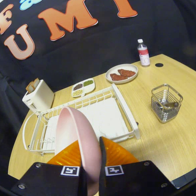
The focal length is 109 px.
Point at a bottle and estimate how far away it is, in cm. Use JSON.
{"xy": [143, 52], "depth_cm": 53.5}
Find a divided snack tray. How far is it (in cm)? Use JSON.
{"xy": [83, 88], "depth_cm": 66.9}
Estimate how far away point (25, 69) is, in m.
0.770
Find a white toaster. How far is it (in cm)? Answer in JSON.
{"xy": [38, 96], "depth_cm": 53.9}
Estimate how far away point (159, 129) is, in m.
0.283
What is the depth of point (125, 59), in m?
0.730
